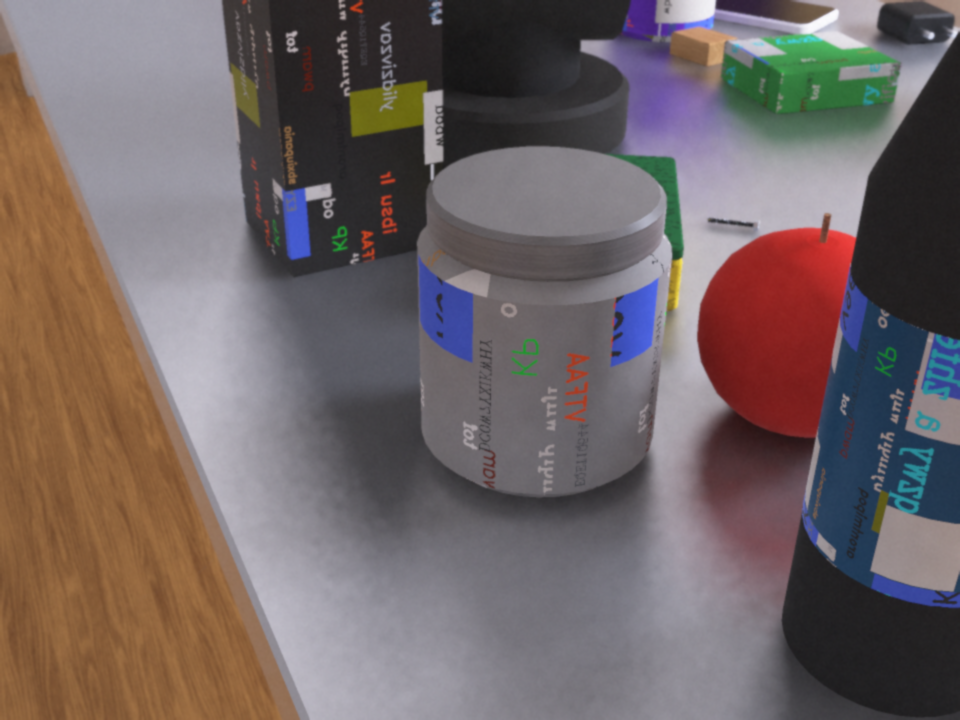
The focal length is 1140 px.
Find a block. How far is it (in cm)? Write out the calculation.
Pixel: (699, 45)
Endpoints: (671, 36), (722, 52)
Size in the image = sqrt((722 - 671)**2 + (52 - 36)**2) = 53 px
Real size ~ 4.0 cm
Depth = focal length * real size / size in the image = 1140 * 4.0 / 53 = 86.0 cm
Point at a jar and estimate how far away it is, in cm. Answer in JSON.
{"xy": [541, 318], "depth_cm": 34.1}
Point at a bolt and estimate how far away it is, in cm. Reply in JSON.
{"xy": [737, 223], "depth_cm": 56.8}
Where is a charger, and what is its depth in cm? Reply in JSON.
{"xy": [916, 22], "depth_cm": 83.9}
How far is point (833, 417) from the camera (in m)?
0.286
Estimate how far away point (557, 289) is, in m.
0.340
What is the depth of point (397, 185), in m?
0.523
